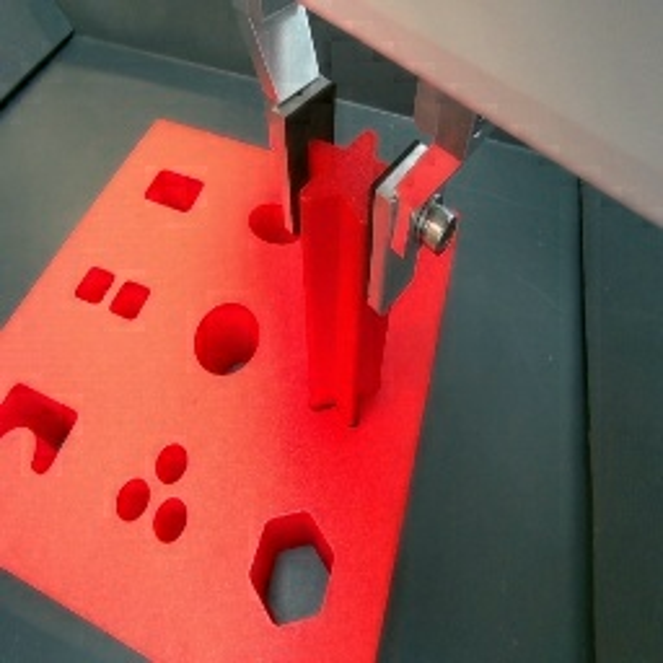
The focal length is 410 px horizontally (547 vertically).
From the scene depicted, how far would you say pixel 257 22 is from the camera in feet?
0.370

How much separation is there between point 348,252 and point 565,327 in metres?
0.222

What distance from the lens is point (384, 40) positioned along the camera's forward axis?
0.261 ft

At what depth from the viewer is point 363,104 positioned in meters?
0.384

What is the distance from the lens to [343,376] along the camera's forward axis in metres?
0.171

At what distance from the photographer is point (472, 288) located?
0.295m

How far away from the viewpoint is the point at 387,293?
0.126 metres

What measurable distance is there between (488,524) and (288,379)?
0.420 ft

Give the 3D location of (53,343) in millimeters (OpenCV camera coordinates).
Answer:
(-147, 5, 217)

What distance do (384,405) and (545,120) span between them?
147 mm

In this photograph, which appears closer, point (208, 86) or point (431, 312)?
point (431, 312)

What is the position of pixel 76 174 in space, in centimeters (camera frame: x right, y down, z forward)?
(-21.5, -10.2, 34.8)

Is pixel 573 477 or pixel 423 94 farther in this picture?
pixel 573 477

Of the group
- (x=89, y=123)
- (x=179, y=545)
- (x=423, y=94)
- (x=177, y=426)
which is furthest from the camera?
(x=89, y=123)

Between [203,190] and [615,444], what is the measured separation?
0.275 meters

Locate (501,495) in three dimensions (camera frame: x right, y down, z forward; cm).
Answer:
(10.2, 7.1, 23.2)

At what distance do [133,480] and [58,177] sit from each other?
262mm

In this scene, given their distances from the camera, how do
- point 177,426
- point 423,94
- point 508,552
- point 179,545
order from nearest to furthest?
1. point 423,94
2. point 179,545
3. point 177,426
4. point 508,552

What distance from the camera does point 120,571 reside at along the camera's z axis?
0.169 m

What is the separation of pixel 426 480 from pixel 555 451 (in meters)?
0.082

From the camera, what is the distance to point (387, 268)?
0.119 meters

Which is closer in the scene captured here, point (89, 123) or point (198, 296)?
point (198, 296)

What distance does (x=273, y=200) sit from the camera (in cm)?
26.3
